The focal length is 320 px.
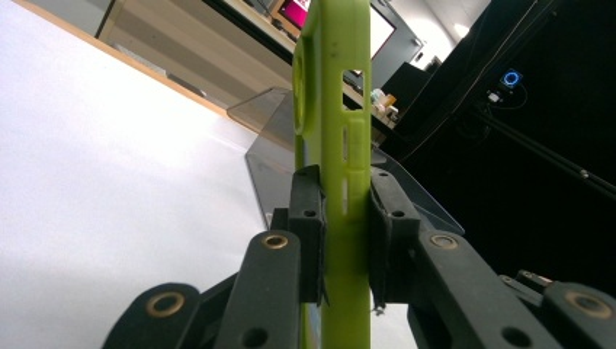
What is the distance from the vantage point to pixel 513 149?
133.1 centimetres

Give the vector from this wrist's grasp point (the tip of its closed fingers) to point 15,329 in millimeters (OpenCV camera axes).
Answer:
(-122, 52, 7)

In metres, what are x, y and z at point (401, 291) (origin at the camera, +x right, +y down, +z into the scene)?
(0.024, 0.030, 0.082)

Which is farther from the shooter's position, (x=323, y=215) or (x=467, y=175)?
(x=467, y=175)

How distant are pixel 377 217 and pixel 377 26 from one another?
1969mm

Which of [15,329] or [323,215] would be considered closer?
[323,215]

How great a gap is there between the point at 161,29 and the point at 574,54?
164.0 centimetres

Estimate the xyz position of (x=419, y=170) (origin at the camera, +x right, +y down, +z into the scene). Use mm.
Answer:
(579, -19, 1660)

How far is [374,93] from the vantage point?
204.8cm

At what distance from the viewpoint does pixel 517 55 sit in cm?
141.5

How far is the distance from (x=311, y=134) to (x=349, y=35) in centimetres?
4.4

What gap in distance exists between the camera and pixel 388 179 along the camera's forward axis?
9.9 cm

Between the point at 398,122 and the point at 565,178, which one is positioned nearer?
the point at 565,178

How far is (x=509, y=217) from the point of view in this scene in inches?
50.81

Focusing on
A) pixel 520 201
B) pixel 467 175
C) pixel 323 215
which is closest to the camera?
pixel 323 215

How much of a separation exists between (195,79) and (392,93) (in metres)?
1.334

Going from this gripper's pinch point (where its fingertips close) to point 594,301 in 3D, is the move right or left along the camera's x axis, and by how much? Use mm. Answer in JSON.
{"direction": "right", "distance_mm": 41}

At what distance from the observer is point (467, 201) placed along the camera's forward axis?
1.469 meters

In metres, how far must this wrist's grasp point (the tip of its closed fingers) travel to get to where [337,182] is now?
0.022

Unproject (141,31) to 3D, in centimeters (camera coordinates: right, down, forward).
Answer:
(-66.7, -57.0, 124.6)

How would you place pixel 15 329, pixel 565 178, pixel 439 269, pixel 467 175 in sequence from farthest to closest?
pixel 467 175 > pixel 565 178 > pixel 15 329 > pixel 439 269

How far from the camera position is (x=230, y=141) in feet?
1.297

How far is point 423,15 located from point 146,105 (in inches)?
183.12

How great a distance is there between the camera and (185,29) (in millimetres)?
1287

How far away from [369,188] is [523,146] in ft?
4.738

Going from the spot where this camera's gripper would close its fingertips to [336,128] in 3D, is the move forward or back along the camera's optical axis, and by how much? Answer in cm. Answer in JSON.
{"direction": "back", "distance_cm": 2.2}

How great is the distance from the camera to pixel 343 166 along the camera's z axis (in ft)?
0.302
